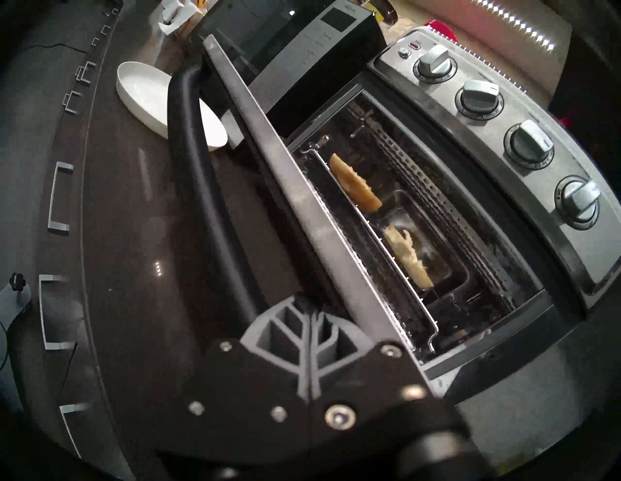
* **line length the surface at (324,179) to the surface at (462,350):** 251 mm
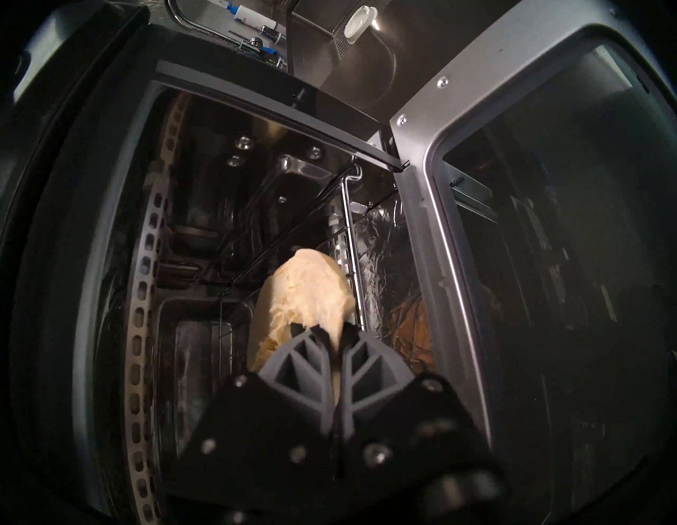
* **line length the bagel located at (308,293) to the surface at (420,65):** 294 mm
